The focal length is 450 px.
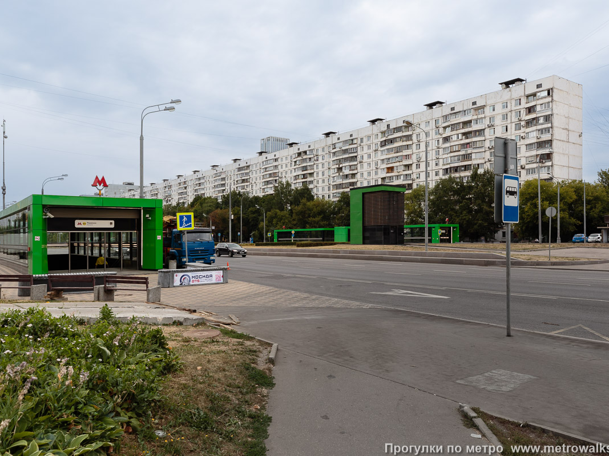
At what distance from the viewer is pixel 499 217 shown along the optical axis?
8.04 m

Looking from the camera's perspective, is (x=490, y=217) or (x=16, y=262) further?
(x=490, y=217)

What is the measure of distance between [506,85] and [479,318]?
80001mm

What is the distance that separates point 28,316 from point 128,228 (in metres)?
20.0

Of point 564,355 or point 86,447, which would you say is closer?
point 86,447

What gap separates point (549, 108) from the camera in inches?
2807

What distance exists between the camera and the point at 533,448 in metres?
3.71

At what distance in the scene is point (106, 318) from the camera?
674 cm

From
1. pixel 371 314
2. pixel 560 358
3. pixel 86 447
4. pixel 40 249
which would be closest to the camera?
pixel 86 447

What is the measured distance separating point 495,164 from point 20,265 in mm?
25594

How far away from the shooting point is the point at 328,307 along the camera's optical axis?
12.2m

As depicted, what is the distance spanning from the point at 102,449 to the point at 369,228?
46.3 meters

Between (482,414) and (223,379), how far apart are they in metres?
2.78

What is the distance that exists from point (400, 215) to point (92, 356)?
151 ft

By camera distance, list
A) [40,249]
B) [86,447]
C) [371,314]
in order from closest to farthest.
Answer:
[86,447] < [371,314] < [40,249]

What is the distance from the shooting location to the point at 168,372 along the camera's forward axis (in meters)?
5.05

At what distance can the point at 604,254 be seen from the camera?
33957 millimetres

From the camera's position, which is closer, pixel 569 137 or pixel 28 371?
pixel 28 371

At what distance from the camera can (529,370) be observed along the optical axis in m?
6.01

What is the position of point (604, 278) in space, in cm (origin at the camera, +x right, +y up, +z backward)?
(1257, -212, -1885)

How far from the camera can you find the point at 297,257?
41.2 m

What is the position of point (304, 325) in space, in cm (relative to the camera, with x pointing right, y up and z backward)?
(0, -205, -941)

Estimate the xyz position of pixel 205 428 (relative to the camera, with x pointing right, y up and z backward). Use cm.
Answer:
(-87, -175, -392)
